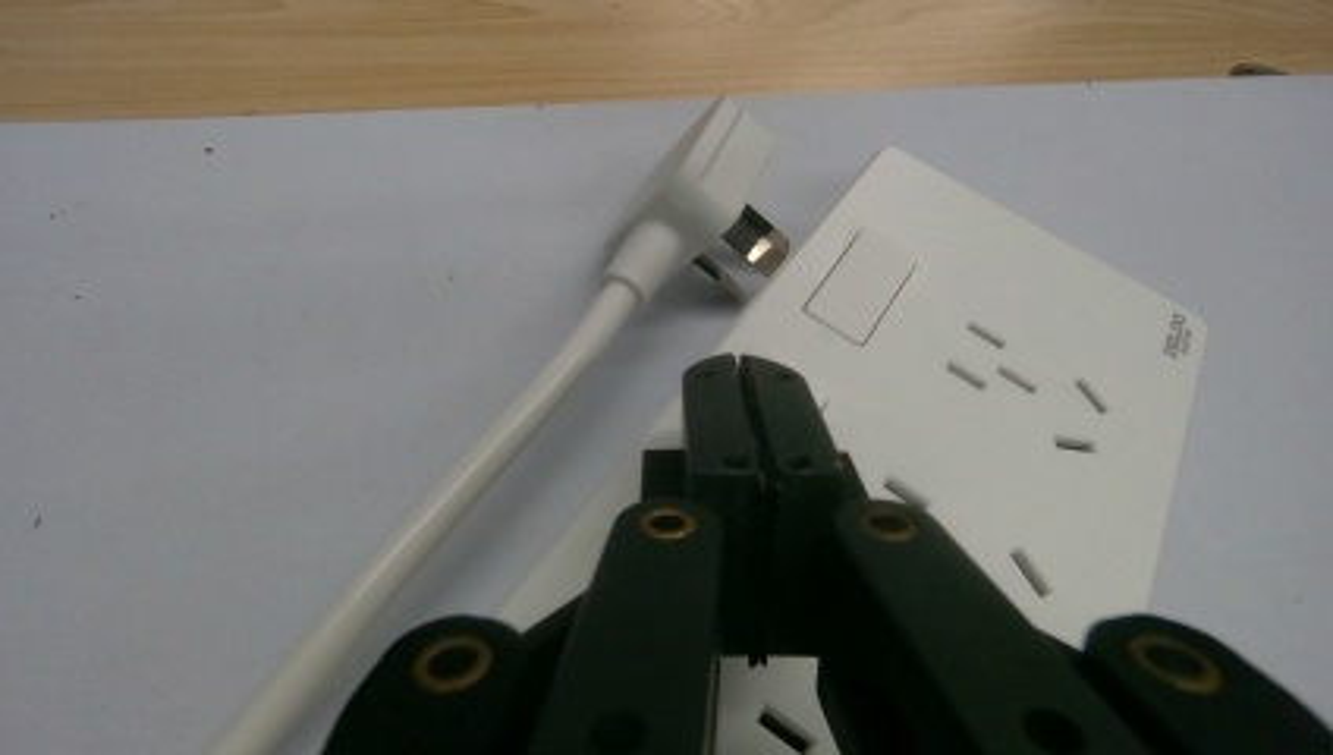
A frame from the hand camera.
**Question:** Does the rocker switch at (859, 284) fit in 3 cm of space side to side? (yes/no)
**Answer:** Yes.

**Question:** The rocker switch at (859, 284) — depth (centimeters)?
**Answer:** 14.0

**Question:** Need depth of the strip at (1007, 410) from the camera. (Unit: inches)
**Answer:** 5.1

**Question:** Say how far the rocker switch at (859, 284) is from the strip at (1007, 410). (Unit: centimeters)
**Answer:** 3.7

